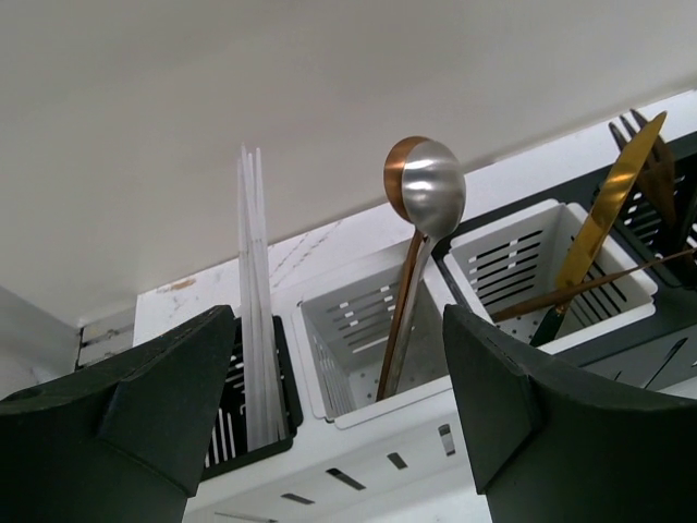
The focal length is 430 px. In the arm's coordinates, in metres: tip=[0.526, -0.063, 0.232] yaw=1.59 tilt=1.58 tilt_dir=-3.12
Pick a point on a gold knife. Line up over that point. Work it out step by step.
Gold knife: at (623, 174)
Going straight down, the gripper lands at: (381, 401)
Offset right in the picture ≈ 0.137 m
Offset up in the picture ≈ 0.090 m
Picture right, in the arm's axes = (cos(yaw), sin(yaw)) = (cos(1.59), sin(1.59)) = (-0.019, 1.000)
Picture up, in the arm's axes = (-sin(yaw), cos(yaw)) = (-1.000, -0.019)
Move = offset right · picture right + offset up · picture up = 0.137 · (-0.019, 1.000) + 0.090 · (-1.000, -0.019) = (-0.093, 0.135) m
New position = tip + move = (0.526, -0.063) + (-0.093, 0.135) = (0.433, 0.072) m
Length of the move = √((-0.093)² + 0.135²) = 0.164 m
Lined up before the move (within 0.02 m)? 0.164 ≥ 0.02, so no
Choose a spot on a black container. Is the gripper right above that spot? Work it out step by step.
Black container: at (235, 381)
Going straight down, the gripper lands at: (381, 401)
Offset right in the picture ≈ -0.118 m
Offset up in the picture ≈ 0.050 m
Picture right, in the arm's axes = (cos(yaw), sin(yaw)) = (cos(1.59), sin(1.59)) = (-0.019, 1.000)
Picture up, in the arm's axes = (-sin(yaw), cos(yaw)) = (-1.000, -0.019)
Move = offset right · picture right + offset up · picture up = -0.118 · (-0.019, 1.000) + 0.050 · (-1.000, -0.019) = (-0.048, -0.119) m
New position = tip + move = (0.526, -0.063) + (-0.048, -0.119) = (0.478, -0.182) m
Length of the move = √((-0.048)² + (-0.119)²) = 0.128 m
Lined up (within 0.02 m)? 0.128 ≥ 0.02, so no
